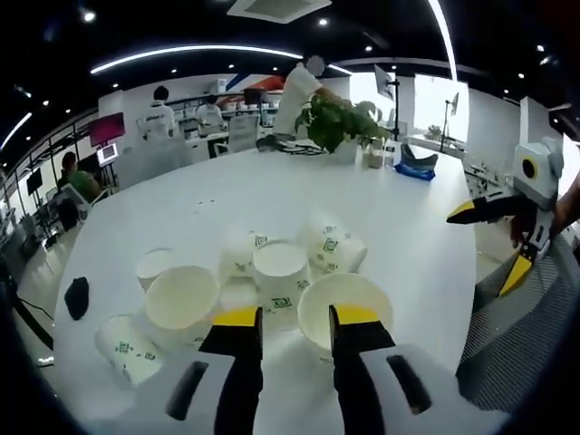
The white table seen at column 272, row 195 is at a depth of 0.50 meters.
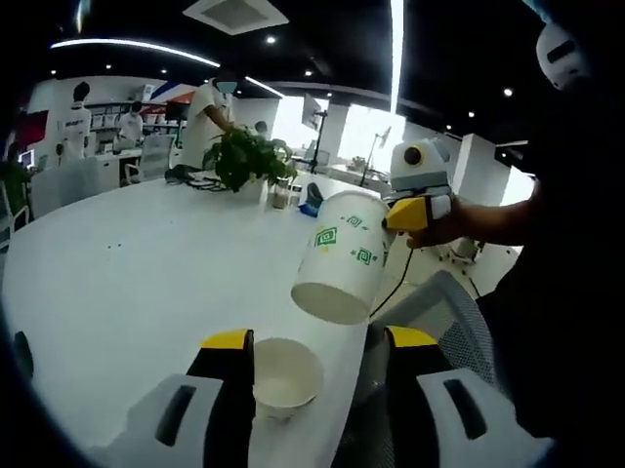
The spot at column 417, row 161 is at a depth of 0.22 meters.
